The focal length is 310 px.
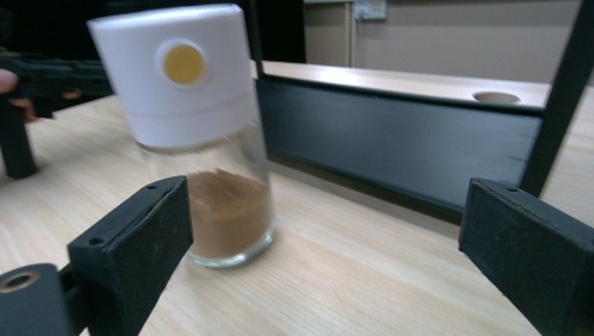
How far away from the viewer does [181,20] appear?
0.371ft

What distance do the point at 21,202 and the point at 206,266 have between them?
210 mm

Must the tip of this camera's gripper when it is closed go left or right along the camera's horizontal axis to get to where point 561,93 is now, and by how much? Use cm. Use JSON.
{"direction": "right", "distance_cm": 10.5}

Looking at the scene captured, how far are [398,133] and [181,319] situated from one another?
8.35 inches

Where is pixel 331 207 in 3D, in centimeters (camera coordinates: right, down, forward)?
(2.4, 2.8, 21.5)

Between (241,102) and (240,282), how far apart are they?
10.0 centimetres

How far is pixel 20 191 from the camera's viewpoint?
0.935ft

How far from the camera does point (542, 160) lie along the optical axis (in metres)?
0.145

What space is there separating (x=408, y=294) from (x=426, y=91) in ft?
0.899

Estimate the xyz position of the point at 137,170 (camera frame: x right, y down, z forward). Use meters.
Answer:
(-0.152, 0.002, 0.292)

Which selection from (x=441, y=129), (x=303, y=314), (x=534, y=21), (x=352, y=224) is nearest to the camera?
(x=303, y=314)

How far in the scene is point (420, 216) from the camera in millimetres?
199

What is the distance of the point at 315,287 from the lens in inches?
6.48

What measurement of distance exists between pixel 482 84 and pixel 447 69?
1.131 meters

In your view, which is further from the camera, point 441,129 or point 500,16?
point 500,16

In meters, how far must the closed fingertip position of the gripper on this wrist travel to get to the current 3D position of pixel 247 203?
0.062

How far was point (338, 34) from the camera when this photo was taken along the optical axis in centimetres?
160.9

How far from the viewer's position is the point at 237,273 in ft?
0.585

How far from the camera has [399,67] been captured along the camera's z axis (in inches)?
58.41

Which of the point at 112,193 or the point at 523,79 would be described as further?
the point at 523,79

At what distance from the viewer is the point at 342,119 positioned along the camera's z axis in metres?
0.299

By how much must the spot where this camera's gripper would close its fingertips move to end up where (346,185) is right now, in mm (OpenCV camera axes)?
(30, 7, 124)

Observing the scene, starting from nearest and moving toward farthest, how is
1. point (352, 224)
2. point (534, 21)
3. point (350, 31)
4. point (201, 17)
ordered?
1. point (201, 17)
2. point (352, 224)
3. point (534, 21)
4. point (350, 31)

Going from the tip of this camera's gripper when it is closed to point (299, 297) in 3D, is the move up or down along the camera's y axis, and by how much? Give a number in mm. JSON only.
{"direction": "down", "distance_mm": 62}

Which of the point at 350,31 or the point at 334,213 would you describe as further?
the point at 350,31

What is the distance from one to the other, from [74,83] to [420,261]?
336 mm

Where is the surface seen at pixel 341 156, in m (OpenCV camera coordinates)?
(0.036, -0.010, 0.246)
